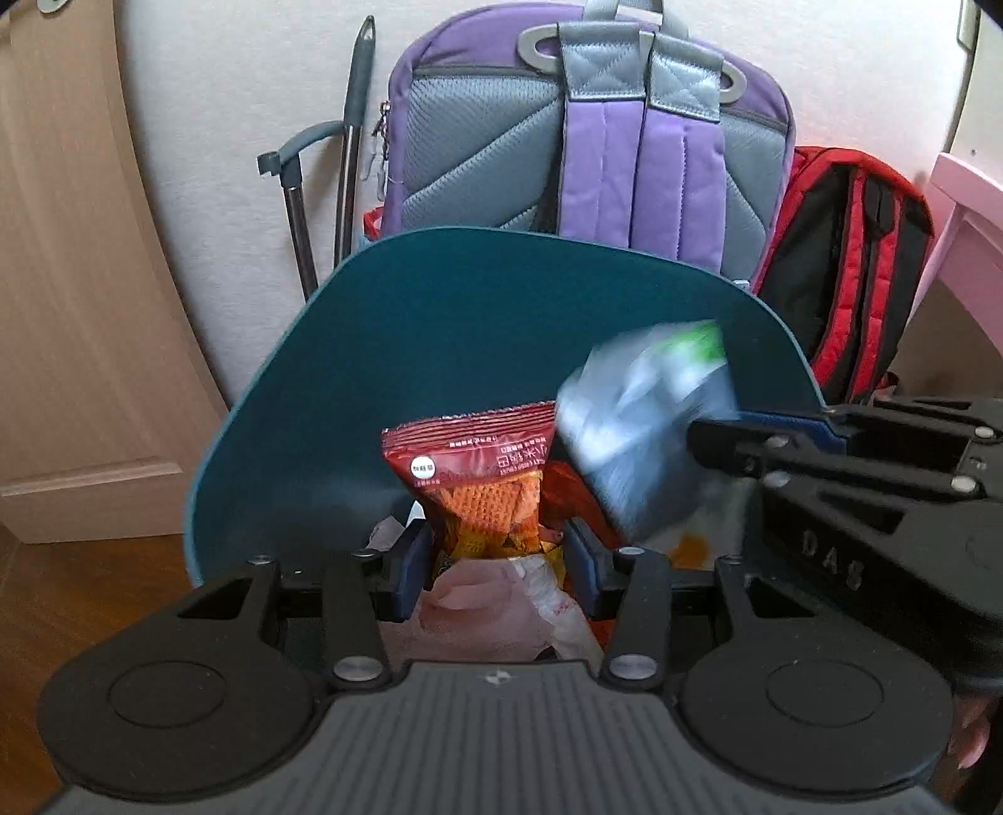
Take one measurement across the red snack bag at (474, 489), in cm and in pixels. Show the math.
Physical span ≈ 4.4 cm
Edge pixels: (466, 415), (482, 559)
Apparent span = √((482 − 466)² + (559 − 415)²) = 145 px
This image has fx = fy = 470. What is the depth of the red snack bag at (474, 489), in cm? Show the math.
Distance from the camera = focal length × physical span ÷ apparent span = 470 × 4.4 ÷ 145 = 14.3 cm
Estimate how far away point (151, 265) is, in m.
0.396
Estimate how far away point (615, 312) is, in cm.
25.9
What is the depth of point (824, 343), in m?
0.427
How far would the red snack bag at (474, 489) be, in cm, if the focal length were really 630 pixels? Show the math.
Distance from the camera = focal length × physical span ÷ apparent span = 630 × 4.4 ÷ 145 = 19.1 cm
